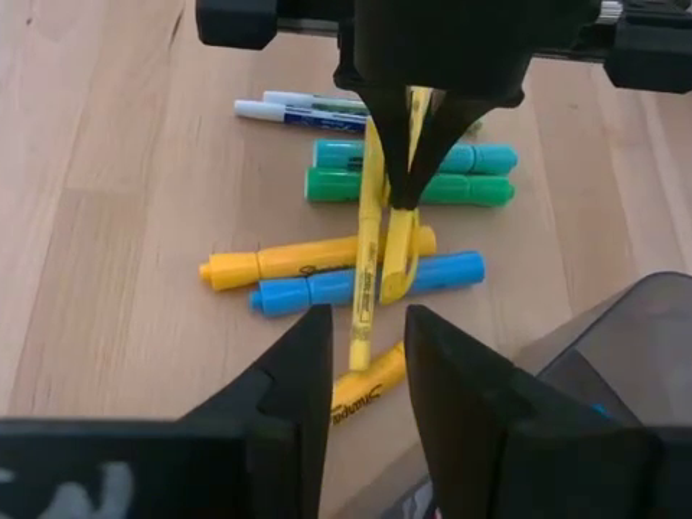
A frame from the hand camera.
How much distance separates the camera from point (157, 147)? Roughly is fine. 260 millimeters.
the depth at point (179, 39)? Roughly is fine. 295 millimeters.
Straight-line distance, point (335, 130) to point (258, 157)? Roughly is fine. 51 millimeters.
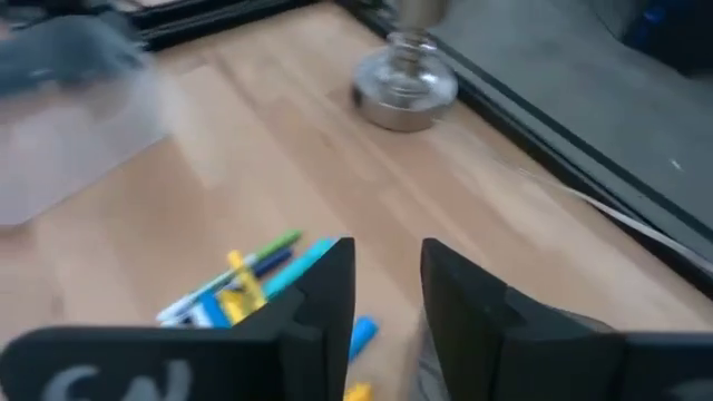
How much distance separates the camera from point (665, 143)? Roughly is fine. 1760 millimeters.
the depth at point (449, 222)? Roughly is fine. 371 millimeters.
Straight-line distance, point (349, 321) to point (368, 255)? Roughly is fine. 258 millimeters.
